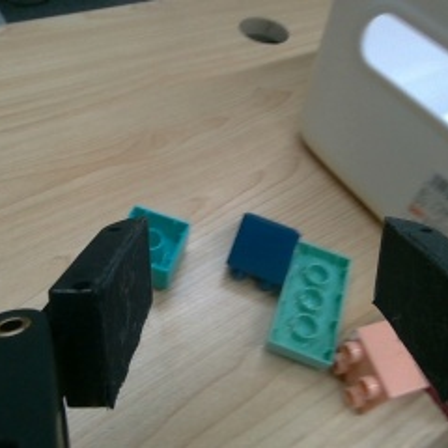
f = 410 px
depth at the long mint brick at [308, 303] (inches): 8.3
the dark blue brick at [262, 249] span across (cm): 3.0
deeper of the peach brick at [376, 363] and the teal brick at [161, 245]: teal brick
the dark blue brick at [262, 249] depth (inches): 8.3
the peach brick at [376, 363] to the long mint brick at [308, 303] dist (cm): 4.8
